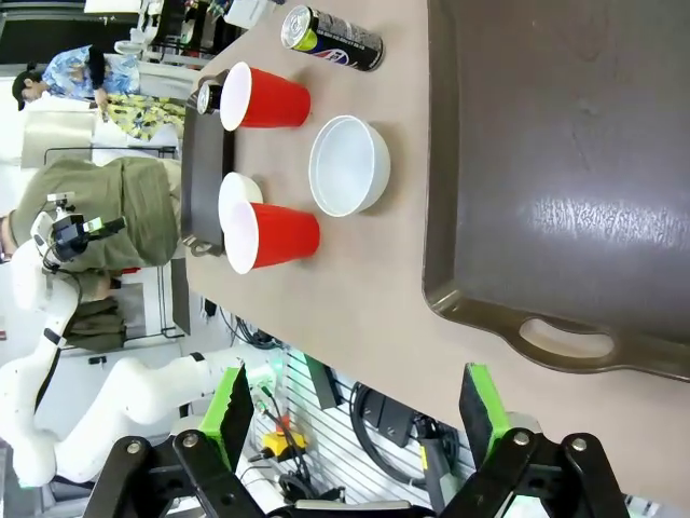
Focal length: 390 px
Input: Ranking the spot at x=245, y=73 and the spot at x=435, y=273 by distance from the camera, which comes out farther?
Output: the spot at x=245, y=73
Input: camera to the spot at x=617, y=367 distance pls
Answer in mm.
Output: about 232 mm
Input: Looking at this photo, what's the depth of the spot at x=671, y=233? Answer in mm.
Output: about 216 mm
